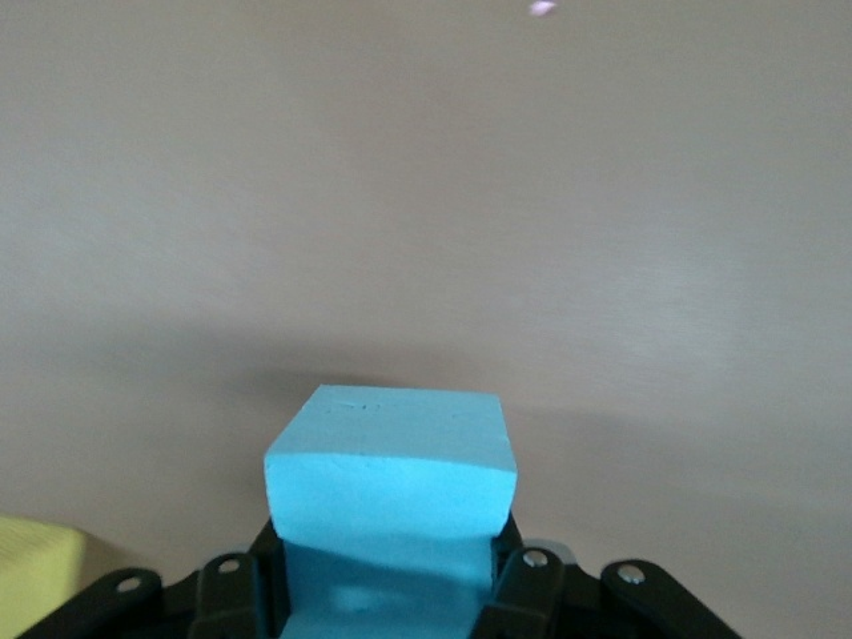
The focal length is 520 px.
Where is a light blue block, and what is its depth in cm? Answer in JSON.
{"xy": [392, 479], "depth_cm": 12.3}
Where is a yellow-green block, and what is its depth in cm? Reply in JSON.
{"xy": [40, 553], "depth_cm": 28.4}
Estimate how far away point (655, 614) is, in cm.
9.3
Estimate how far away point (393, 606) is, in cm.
12.9
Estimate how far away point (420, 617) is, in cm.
12.9
